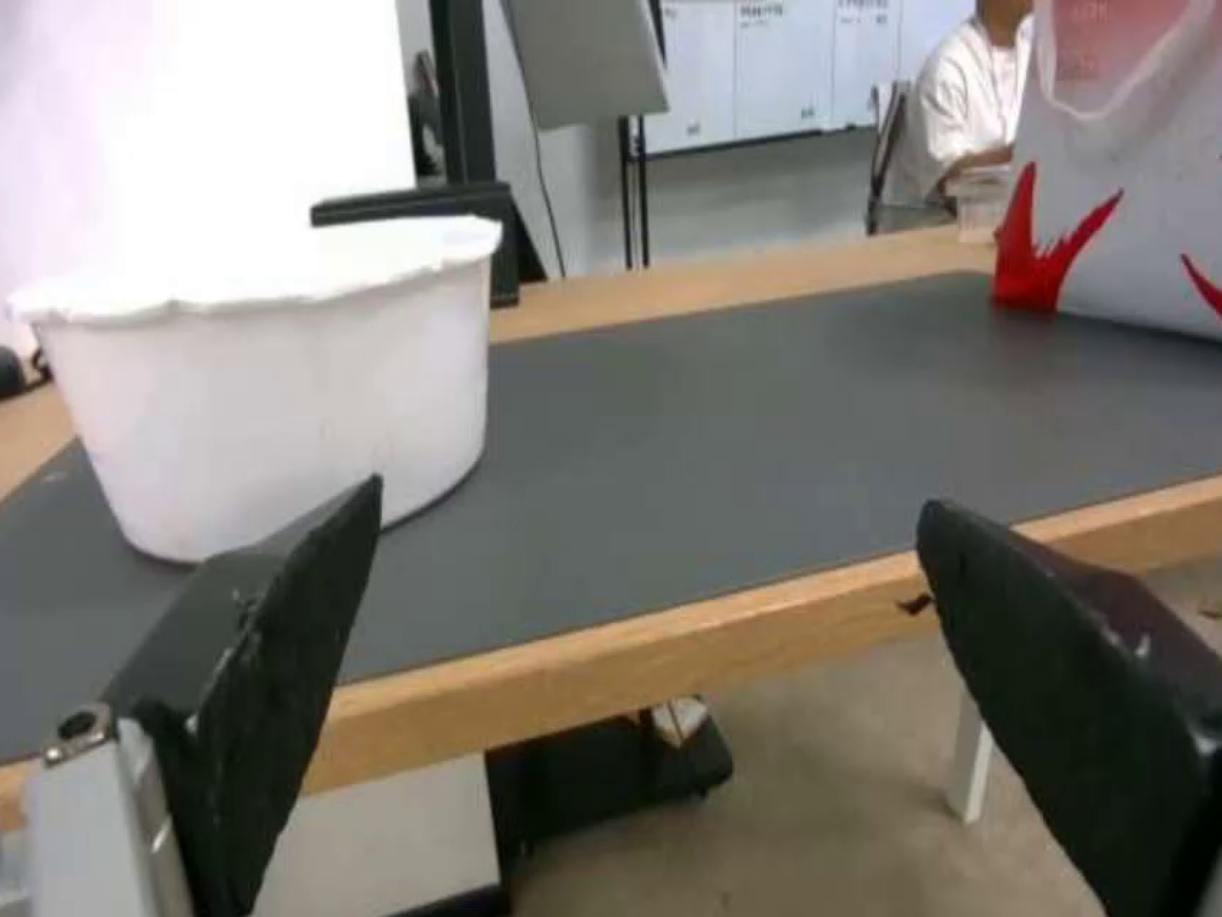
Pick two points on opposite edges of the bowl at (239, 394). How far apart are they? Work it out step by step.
Real size ≈ 19.6 cm
Endpoints: (74, 426), (487, 348)
Size in pixels = √((487 − 74)² + (426 − 348)²) = 420 px
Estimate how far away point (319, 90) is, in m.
0.77
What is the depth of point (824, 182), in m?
3.25
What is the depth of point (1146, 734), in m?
0.07
